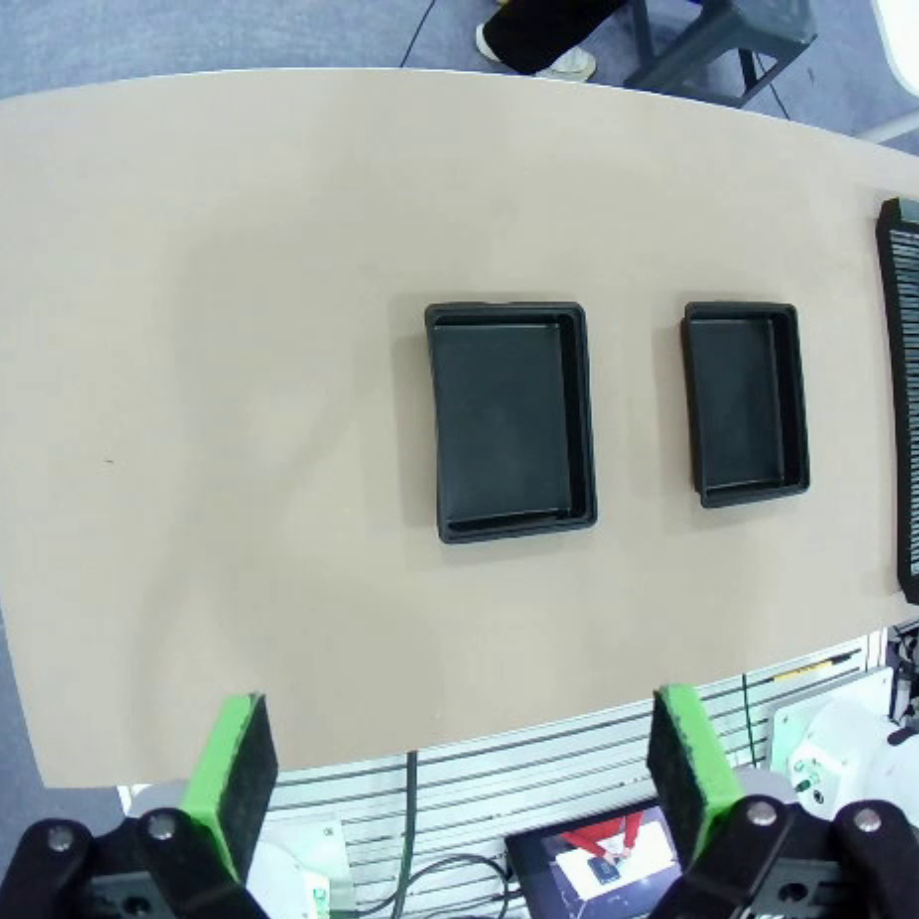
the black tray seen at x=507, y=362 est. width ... 128 millimeters
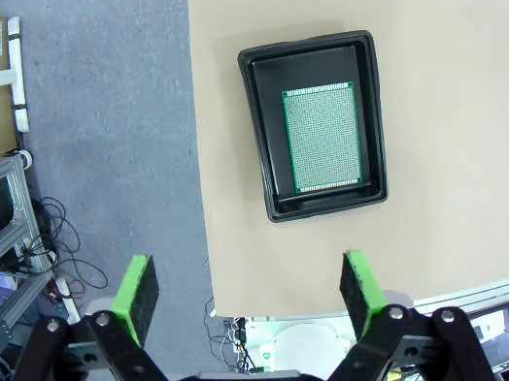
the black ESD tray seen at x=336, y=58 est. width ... 133 millimeters
